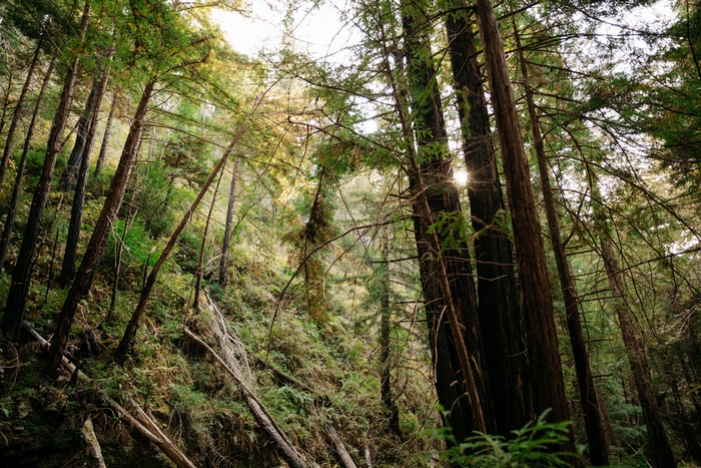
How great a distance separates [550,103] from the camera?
7.21 metres

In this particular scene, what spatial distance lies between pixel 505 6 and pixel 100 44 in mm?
6542

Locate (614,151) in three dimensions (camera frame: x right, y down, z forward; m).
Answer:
(3.87, -1.21, 4.92)

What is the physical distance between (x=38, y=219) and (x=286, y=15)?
18.7 feet

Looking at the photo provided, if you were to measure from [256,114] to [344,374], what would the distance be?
921 centimetres

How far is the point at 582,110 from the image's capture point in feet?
13.9

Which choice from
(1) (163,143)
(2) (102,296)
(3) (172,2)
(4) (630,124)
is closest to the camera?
(4) (630,124)

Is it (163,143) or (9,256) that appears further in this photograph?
(163,143)

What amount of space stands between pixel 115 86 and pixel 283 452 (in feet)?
26.8

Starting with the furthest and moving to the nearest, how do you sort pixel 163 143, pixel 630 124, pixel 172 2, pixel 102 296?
pixel 163 143 > pixel 102 296 > pixel 172 2 > pixel 630 124

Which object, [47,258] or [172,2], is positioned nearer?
[172,2]

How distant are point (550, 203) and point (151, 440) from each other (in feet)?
22.2

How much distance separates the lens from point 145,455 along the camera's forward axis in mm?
5199

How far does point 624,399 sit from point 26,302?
2633cm

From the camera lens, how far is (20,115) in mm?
6664

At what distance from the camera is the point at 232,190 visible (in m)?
12.1

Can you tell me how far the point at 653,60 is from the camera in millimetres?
4352

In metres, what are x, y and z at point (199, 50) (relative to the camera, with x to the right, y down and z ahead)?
(-2.40, -2.92, 5.33)

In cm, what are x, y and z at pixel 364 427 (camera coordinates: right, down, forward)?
(39, 559, 970)

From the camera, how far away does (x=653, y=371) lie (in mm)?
16641

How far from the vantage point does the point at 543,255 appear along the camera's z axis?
85.7 inches

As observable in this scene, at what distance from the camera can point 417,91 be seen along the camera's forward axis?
4.74 meters

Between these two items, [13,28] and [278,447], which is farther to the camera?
[13,28]
